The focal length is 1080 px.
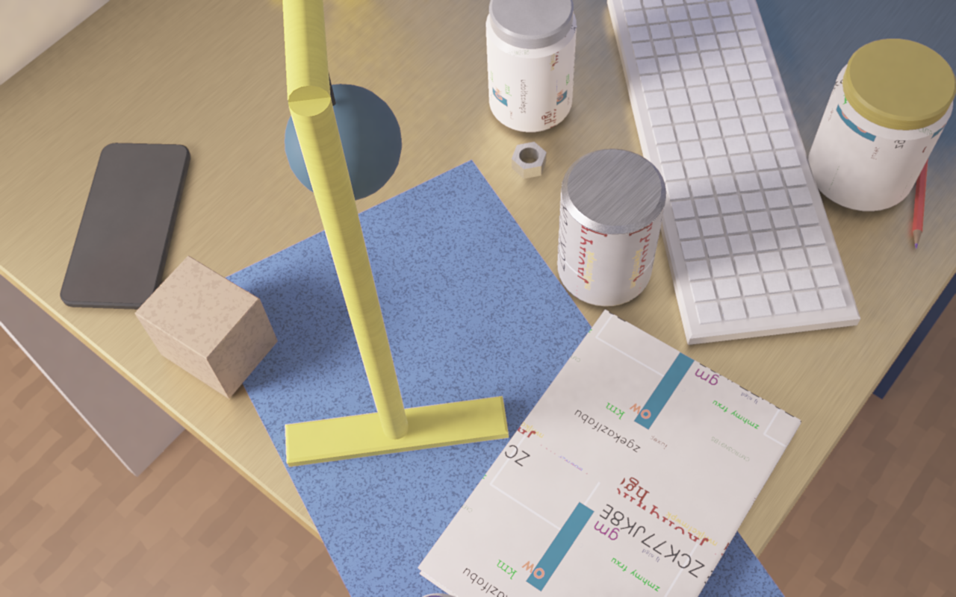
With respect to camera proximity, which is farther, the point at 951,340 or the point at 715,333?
the point at 951,340

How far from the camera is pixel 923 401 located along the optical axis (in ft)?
5.131

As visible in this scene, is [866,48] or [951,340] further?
[951,340]

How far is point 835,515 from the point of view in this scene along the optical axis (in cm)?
148.5

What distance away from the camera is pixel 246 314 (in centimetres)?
77.2

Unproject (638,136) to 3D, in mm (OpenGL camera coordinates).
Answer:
(137, 138, -919)

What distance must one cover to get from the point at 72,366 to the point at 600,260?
773 millimetres

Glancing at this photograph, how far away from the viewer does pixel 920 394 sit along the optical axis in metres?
1.570

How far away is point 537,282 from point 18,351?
3.640 feet

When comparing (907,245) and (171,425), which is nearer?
(907,245)

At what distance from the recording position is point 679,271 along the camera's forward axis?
0.837m

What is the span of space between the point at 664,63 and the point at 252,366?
436 mm

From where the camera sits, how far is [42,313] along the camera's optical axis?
1194mm

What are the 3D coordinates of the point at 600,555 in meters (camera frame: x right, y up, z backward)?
(0.082, -0.173, -0.727)

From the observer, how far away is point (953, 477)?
4.941 feet

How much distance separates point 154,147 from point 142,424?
26.09 inches

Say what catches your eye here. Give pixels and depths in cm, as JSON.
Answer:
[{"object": "phone", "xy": [126, 226], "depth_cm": 88.5}]

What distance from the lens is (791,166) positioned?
2.888 feet
